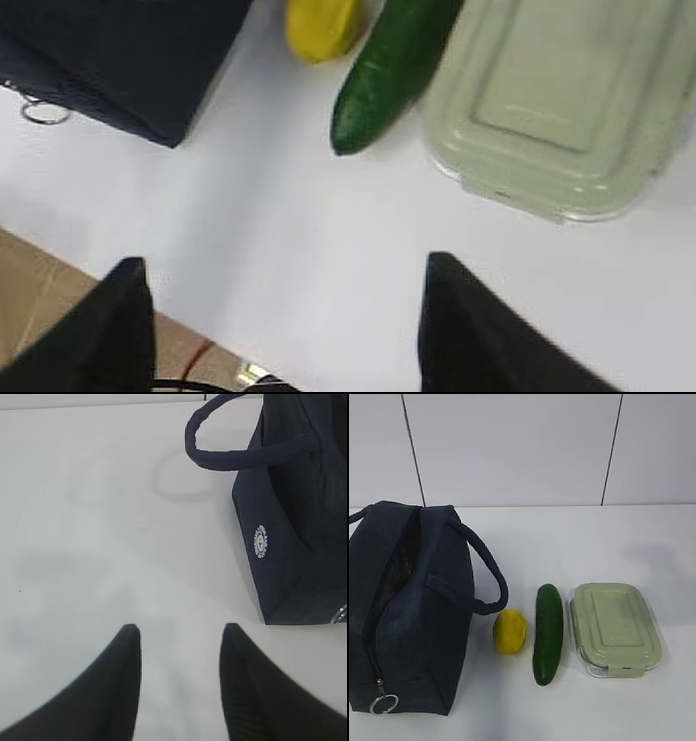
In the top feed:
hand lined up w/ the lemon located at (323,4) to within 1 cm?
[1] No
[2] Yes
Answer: 1
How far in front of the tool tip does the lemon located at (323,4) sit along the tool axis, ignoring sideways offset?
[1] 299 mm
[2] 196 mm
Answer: 1
